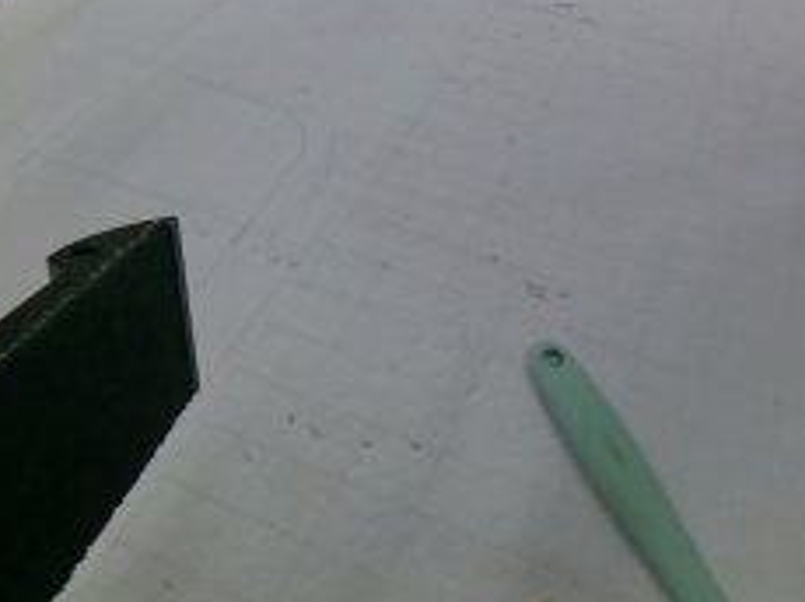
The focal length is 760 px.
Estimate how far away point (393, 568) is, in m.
0.207
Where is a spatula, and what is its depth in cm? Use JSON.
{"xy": [631, 481], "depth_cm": 22.4}
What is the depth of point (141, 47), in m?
0.366
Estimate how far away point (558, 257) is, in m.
0.291
